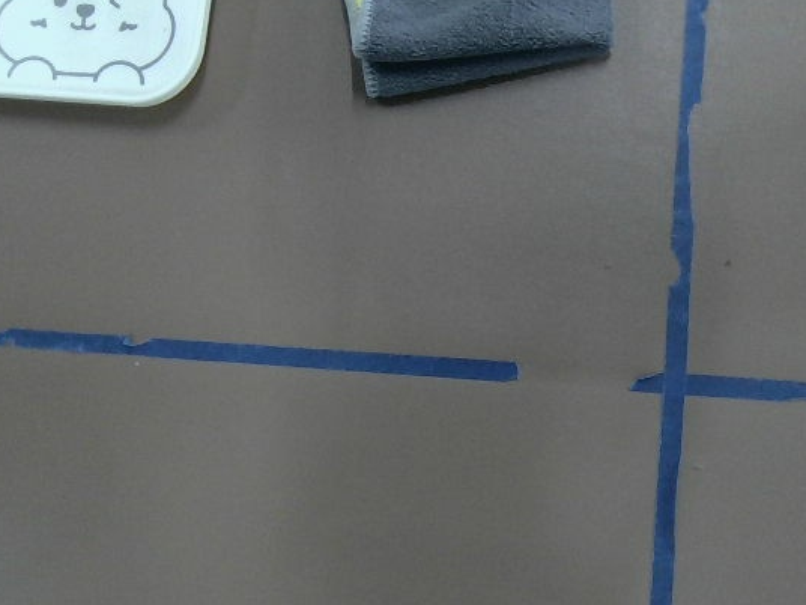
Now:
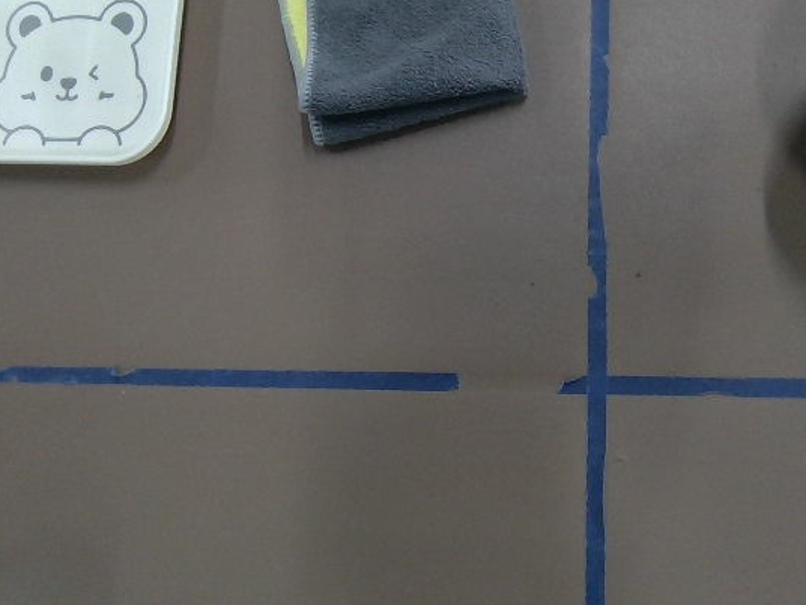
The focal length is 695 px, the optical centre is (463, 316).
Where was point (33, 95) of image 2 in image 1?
[44, 22]
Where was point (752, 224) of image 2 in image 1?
out of view
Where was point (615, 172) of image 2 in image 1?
[708, 146]
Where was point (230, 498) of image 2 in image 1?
[254, 488]
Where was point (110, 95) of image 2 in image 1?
[133, 26]
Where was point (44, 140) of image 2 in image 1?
[55, 74]
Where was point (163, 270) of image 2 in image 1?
[186, 228]
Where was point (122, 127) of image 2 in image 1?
[146, 63]
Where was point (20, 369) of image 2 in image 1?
[19, 331]
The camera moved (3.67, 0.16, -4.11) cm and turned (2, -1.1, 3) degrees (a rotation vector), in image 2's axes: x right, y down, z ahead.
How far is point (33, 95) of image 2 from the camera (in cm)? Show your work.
In image 1: (44, 22)
Lens distortion: small
Without the rotation = (44, 22) rotated by (-2, 1.1, -3) degrees = (54, 75)
Shift in x = 54 - 33 = 21 px
Pixels from centre = 54 - 463 = -409 px
Depth = (focal length * move right - pixels from centre * move ahead) / shift = (695 * 3.67 - (-409) * (-4.11)) / 21 = (2550.65 - 1680.99) / 21 = 869.66 / 21 = 41.4 cm
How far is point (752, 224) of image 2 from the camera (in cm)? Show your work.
In image 1: out of view, so can't triangulate
Depth ~ 35.6 cm
